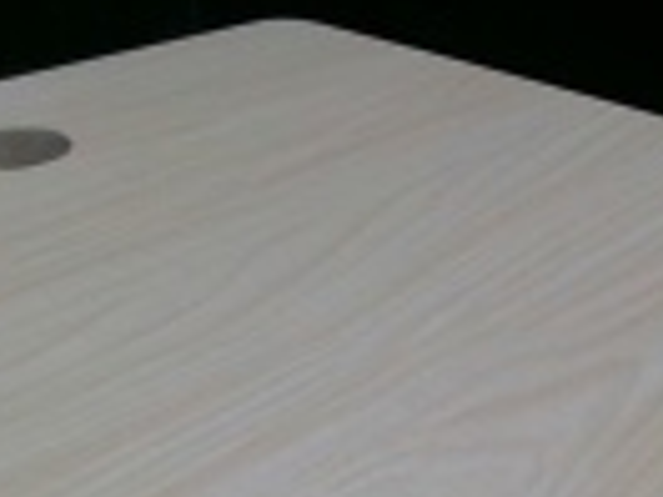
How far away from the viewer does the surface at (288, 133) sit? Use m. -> The depth is 0.497 m.
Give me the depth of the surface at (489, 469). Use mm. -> The camera is 278 mm from the surface at (489, 469).
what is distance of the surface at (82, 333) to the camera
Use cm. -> Close to 33.5 cm.
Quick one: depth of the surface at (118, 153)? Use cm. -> Approximately 47.1 cm.
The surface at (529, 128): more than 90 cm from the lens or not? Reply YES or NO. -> NO
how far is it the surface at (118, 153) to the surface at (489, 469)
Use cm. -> approx 25.3 cm
